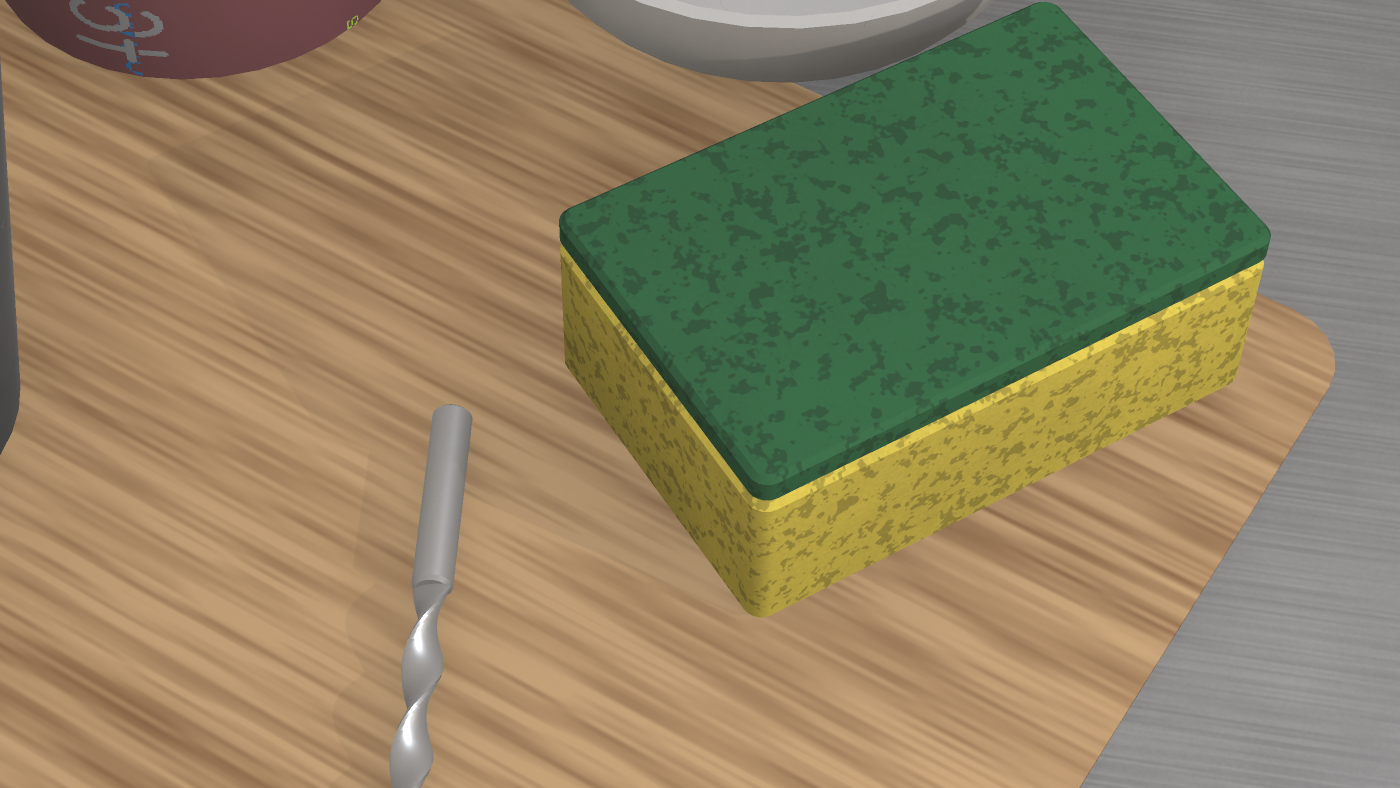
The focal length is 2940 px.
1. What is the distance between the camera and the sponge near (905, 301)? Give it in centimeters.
46.5 cm
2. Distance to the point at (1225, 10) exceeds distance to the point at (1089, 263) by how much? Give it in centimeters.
9.2 cm
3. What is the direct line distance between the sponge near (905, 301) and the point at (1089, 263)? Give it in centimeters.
3.1 cm
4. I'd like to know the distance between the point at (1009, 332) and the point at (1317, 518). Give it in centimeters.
6.8 cm
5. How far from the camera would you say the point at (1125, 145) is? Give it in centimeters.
48.6 cm
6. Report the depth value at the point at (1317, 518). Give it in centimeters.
48.9 cm
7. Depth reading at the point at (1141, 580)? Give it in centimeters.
48.0 cm
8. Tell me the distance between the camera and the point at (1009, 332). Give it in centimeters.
46.2 cm
